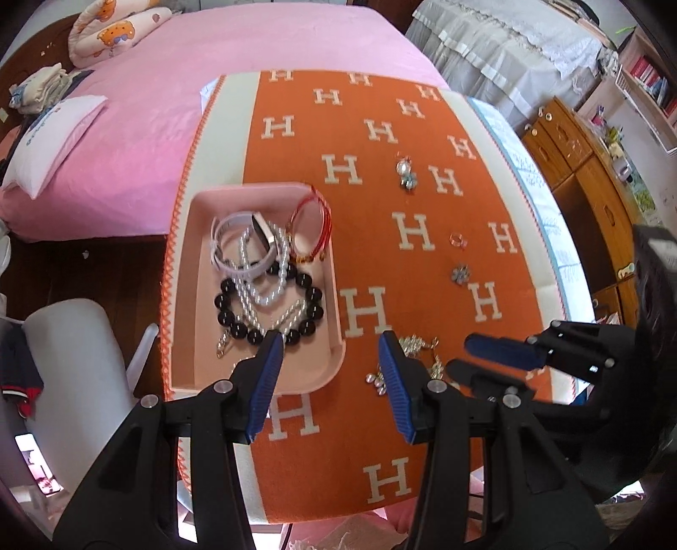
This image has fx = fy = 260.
The vector from the small crystal earring at x=405, y=171 to the pink tray at x=193, y=237 has a length of 268 mm.
Between the pink tray at x=193, y=237 and the pink bed at x=212, y=64, the nearer to the camera turns out to be the pink tray.
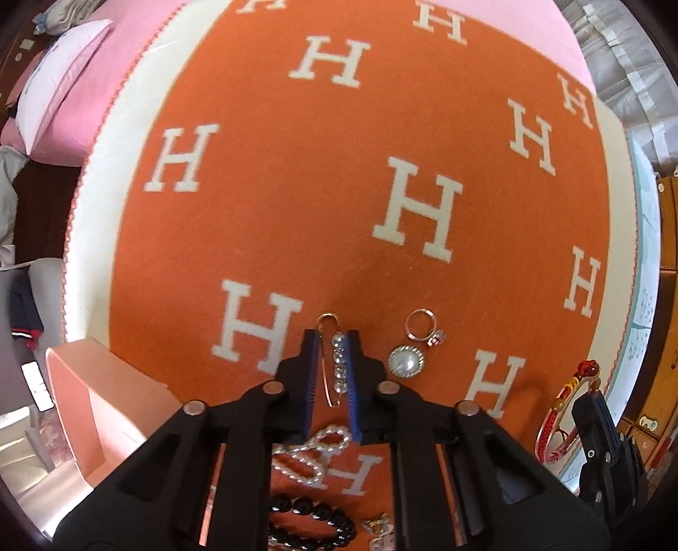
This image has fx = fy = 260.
The vector from the round pearl brooch at x=406, y=361 to the pearl bow at x=315, y=443 has a length of 75 mm.
